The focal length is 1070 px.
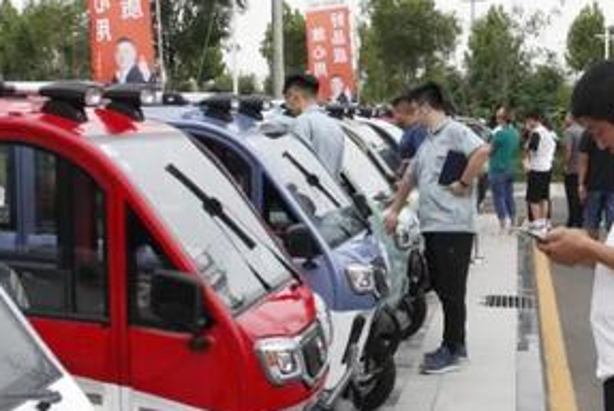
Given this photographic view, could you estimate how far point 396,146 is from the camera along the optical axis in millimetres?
13326

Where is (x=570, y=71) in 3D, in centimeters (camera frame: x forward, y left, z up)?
(4811, -1205, 616)

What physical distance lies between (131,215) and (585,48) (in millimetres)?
46969

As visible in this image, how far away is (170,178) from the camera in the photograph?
4.48 m

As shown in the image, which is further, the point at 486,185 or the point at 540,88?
the point at 540,88

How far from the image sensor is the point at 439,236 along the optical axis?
24.9 ft

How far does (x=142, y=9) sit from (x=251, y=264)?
44.0 feet

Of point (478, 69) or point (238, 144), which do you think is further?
point (478, 69)

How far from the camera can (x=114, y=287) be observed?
4032 millimetres

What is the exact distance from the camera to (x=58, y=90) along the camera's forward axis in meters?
4.27

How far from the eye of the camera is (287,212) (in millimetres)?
6322

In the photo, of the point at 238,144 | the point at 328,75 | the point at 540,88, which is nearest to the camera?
the point at 238,144

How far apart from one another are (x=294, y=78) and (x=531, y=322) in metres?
3.14

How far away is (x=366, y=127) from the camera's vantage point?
13.0 metres

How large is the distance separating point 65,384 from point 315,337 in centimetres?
169

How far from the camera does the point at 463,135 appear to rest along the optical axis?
7.44 meters

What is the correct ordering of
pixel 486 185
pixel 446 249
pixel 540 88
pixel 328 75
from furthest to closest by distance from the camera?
pixel 540 88 → pixel 328 75 → pixel 486 185 → pixel 446 249

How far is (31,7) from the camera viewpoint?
54.7 m

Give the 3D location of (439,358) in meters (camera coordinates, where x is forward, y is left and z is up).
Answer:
(7.79, -0.98, -1.13)

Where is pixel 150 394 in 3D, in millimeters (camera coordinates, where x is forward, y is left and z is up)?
(3987, 565, -693)

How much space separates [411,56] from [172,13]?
10.2 meters

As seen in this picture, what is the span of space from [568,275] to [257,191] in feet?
23.3
